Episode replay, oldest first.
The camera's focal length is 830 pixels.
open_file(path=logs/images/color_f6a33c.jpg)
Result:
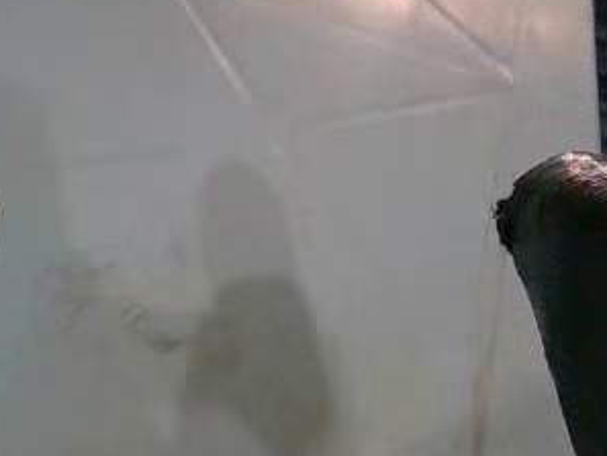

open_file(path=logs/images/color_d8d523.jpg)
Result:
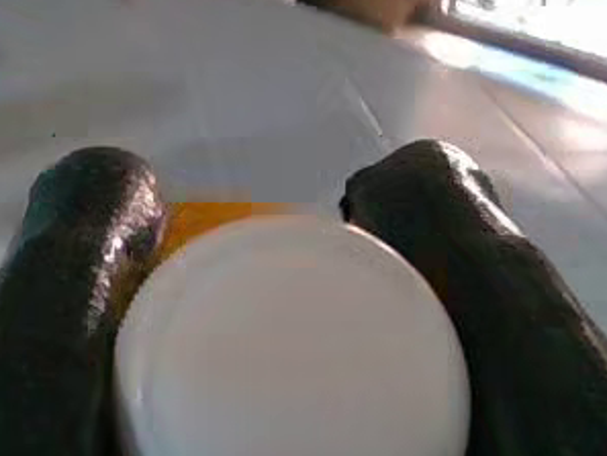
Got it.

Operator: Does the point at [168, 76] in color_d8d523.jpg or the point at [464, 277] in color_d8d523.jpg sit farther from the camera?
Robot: the point at [168, 76] in color_d8d523.jpg
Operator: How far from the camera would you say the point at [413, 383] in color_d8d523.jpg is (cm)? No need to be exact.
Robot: roughly 7 centimetres
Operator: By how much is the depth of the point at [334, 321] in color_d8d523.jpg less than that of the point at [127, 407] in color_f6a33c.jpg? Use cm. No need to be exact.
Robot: 9 centimetres
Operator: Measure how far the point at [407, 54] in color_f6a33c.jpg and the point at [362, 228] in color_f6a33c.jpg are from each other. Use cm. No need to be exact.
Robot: roughly 12 centimetres
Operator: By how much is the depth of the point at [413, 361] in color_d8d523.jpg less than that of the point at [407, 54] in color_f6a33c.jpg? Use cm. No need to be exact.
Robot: 25 centimetres
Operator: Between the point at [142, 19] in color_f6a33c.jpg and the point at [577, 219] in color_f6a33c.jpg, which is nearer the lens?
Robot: the point at [577, 219] in color_f6a33c.jpg
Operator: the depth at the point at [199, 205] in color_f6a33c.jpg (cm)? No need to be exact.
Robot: roughly 21 centimetres
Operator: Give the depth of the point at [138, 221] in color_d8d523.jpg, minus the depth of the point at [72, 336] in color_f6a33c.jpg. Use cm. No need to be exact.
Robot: -9 centimetres
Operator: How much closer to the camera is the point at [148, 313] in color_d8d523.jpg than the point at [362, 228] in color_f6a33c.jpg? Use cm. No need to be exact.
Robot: 16 centimetres
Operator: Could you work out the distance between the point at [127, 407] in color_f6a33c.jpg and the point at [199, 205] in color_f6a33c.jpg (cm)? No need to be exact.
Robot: roughly 7 centimetres
